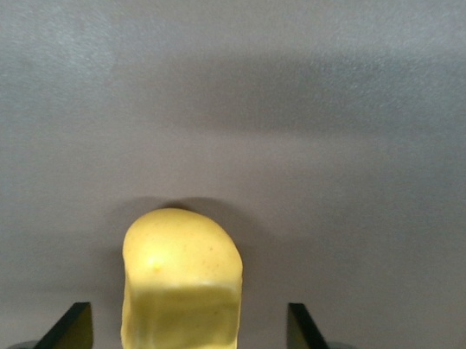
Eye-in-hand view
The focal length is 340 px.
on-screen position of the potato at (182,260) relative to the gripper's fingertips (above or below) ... above
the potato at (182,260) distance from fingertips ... 47 millimeters
